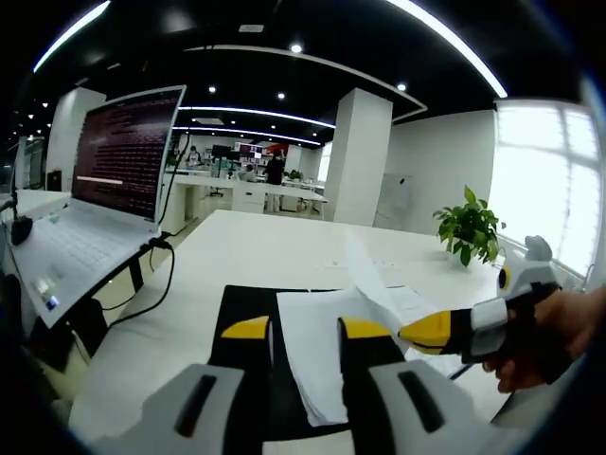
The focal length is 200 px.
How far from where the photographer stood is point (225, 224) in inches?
31.64

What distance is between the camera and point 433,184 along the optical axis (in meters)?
2.63

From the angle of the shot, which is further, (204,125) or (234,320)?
(204,125)

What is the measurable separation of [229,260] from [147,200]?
0.986ft

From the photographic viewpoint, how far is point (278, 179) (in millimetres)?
4502

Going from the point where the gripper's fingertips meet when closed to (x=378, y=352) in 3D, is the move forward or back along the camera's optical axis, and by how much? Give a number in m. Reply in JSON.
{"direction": "back", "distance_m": 0.049}

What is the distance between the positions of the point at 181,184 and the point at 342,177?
226.9 centimetres

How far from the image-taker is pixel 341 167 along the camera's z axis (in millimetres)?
2845

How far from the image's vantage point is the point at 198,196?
118.61 inches

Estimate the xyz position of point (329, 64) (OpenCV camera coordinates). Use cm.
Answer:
(33.1, -218.7, 201.6)

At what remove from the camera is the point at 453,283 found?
1.816 ft

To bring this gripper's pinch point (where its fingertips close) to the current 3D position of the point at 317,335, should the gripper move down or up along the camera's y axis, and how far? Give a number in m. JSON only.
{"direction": "down", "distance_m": 0.120}

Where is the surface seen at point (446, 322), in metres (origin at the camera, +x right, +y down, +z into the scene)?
(0.112, 0.076, 0.116)

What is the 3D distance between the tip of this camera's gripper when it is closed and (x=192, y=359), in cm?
21.5

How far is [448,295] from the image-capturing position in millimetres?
473

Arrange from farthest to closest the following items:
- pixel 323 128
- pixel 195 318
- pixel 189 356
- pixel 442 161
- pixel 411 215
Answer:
pixel 323 128, pixel 411 215, pixel 442 161, pixel 195 318, pixel 189 356

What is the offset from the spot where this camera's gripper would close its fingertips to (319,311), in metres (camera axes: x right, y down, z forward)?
(0.024, 0.104, 0.246)

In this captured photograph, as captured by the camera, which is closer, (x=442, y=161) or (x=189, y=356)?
(x=189, y=356)

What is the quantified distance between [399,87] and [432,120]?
1023 millimetres

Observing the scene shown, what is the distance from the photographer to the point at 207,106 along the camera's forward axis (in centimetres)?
399.5

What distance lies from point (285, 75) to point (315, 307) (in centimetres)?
380.2

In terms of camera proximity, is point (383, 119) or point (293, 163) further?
point (293, 163)

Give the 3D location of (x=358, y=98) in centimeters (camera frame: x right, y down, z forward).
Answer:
(81.5, -198.7, 252.7)

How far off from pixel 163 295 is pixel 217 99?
208.22 inches

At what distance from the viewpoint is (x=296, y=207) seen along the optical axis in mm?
5106

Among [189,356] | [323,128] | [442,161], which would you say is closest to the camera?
[189,356]

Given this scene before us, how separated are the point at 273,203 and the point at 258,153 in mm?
1452
